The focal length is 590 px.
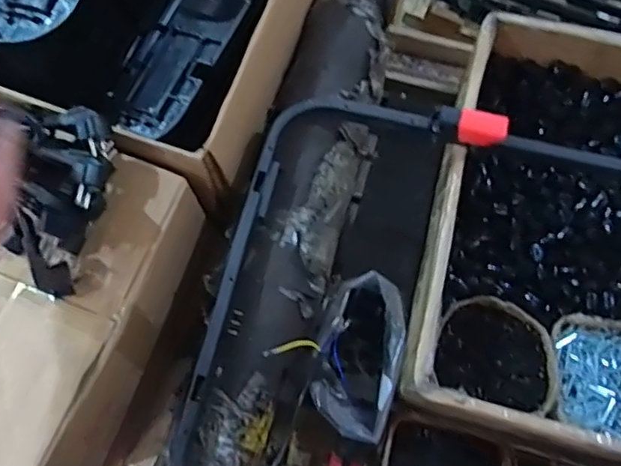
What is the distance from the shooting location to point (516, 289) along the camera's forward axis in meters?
0.830

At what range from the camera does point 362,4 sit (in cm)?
80.2

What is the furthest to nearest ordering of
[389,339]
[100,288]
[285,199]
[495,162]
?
[495,162]
[389,339]
[285,199]
[100,288]

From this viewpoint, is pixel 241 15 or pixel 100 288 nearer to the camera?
pixel 100 288

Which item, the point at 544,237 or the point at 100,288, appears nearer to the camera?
the point at 100,288

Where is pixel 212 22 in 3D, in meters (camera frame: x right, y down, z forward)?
(-0.127, -0.272, 0.752)

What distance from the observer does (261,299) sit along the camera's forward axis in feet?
2.214

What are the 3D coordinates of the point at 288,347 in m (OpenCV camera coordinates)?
(-0.025, 0.130, 0.679)

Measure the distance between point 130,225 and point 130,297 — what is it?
7.8cm

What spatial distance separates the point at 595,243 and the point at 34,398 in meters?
0.734

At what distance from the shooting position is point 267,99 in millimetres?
777

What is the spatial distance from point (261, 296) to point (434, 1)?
140.7 cm

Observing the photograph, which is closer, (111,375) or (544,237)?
(111,375)

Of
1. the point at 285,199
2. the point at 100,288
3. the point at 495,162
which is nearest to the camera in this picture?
the point at 100,288

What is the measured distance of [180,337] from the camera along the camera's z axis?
0.766 metres

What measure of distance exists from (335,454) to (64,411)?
381mm

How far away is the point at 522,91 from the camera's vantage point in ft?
2.818

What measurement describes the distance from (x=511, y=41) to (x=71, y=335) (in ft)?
2.245

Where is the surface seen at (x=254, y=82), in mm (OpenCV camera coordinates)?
(-68, -181, 704)

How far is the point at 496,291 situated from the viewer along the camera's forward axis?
82.1cm

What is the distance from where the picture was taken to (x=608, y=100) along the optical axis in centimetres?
88.3

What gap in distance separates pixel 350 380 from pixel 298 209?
0.276 metres

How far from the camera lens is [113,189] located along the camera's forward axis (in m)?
0.654
